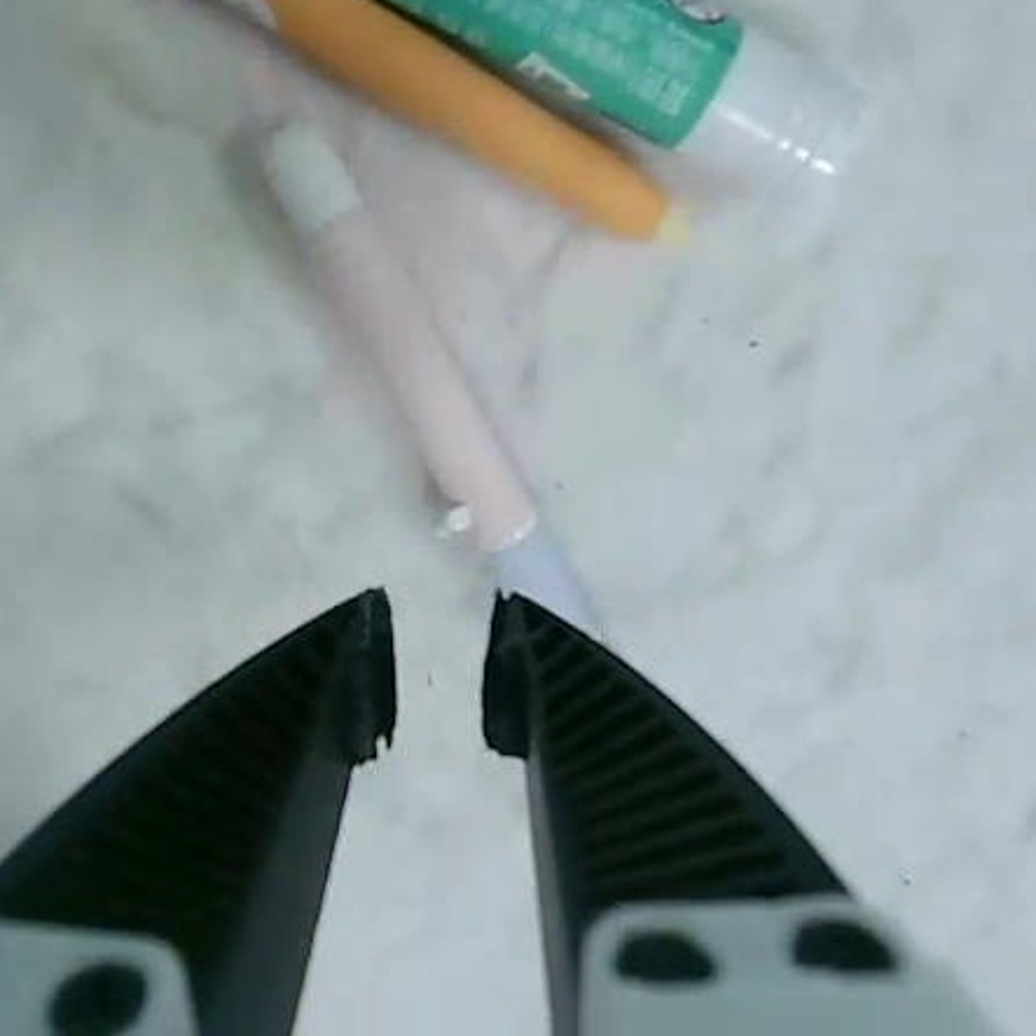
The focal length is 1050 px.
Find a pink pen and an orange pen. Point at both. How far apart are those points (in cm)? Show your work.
Pink pen: pixel (394, 344), depth ≈ 16.7 cm
Orange pen: pixel (384, 66), depth ≈ 14.8 cm
Gap in the image plane ≈ 3.7 cm
Depth gap = 16.7 - 14.8 = 1.9 cm
Total distance = sqrt(gap in the image plane^2 + depth gap^2) = sqrt(3.7^2 + 1.9^2) = 4.2 cm
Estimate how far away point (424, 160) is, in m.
0.160
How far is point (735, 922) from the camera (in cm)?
8.2
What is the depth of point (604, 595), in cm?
18.0
